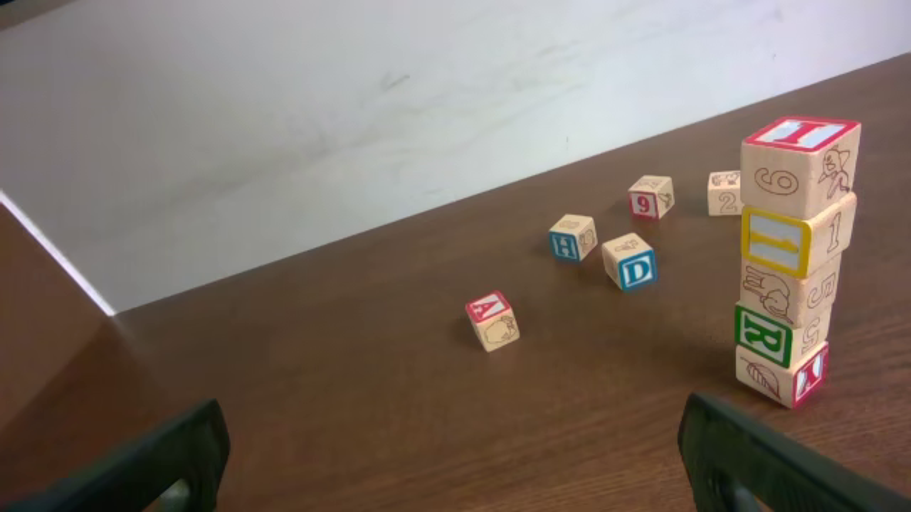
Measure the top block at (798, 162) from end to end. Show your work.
Physical span ≈ 4.4 cm
Endpoints: (795, 216), (802, 116)
Apparent span = √((802 − 795)² + (216 − 116)²) = 100 px
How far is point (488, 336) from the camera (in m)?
0.353
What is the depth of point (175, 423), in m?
0.078
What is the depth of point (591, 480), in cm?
25.1
